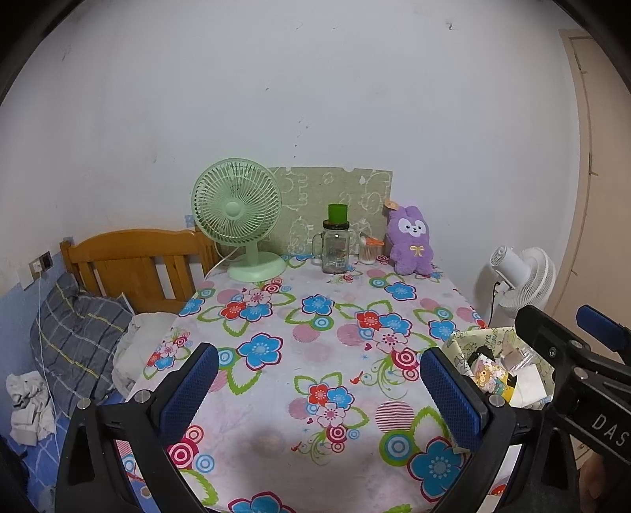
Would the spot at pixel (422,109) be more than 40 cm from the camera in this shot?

yes

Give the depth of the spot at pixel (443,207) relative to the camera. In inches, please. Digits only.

29.0

